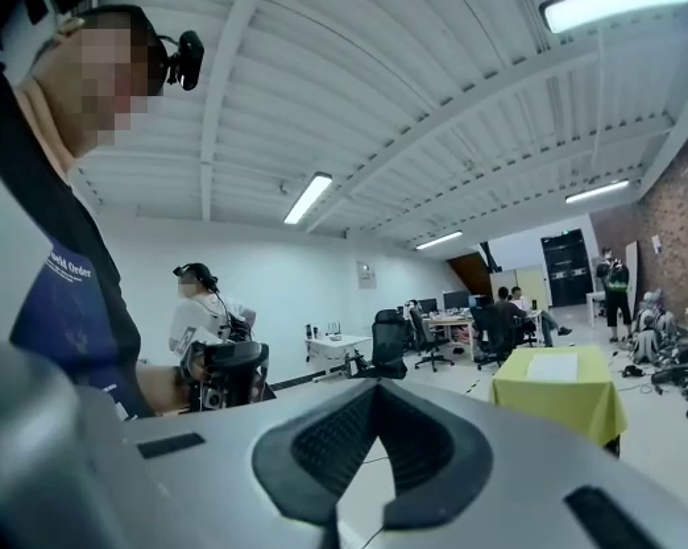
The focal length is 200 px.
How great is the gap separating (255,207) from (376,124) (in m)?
2.240

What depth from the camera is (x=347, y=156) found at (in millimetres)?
2157

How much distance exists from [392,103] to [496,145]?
1390 mm

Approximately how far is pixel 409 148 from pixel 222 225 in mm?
2937

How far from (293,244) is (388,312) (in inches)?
85.54

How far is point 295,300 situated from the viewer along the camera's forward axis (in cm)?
338.1

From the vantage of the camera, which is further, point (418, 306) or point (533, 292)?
point (533, 292)

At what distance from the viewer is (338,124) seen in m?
1.707

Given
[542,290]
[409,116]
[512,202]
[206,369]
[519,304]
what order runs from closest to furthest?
[206,369], [409,116], [519,304], [512,202], [542,290]

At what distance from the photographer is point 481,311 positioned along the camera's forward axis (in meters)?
2.335

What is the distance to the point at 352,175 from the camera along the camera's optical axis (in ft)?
8.254

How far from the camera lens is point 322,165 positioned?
2.304 meters

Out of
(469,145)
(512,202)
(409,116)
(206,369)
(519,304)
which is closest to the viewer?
(206,369)

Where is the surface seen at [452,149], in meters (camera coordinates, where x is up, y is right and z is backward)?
(1.516, 1.227, -1.938)

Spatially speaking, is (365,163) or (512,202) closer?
(365,163)

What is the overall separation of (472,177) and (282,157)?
258.8cm

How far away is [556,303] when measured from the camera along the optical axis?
547.7 cm

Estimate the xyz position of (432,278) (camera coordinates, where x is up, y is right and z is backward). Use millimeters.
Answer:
(-96, 2575, -5412)

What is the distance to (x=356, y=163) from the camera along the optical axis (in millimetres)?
2307

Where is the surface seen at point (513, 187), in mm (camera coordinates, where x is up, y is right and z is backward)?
(1567, 2823, -2544)

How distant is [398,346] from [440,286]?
4201mm

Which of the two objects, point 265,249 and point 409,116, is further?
point 265,249

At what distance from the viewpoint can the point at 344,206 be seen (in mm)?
3339
